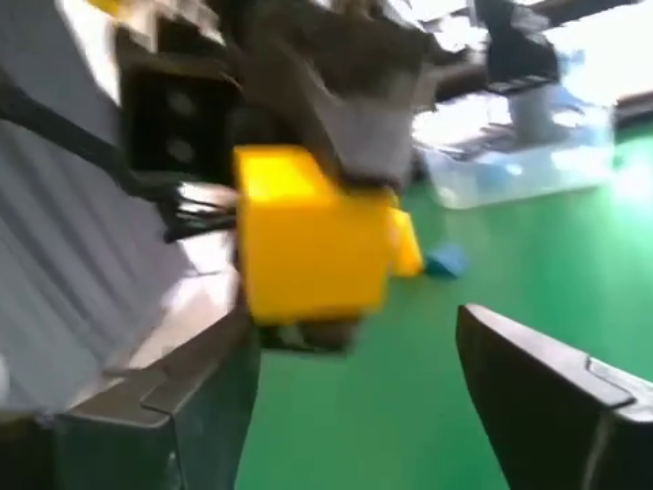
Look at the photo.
Q1. What's the distance from my viewpoint to the point at <482, 384>? In cm, please. Use a full sentence.
A1. The photo places the point at <482, 384> at a depth of 9.3 cm.

Q2. The point at <207, 157> and the point at <222, 168>: distance? In cm, please. Use a full sentence.
A2. distance from the point at <207, 157> to the point at <222, 168> is roughly 0.8 cm

Q3. Which of the two, the point at <40, 204> or the point at <425, 187>, is further from the camera? Use a full sentence.
A3. Of the point at <40, 204> and the point at <425, 187>, the one with the larger depth is the point at <40, 204>.

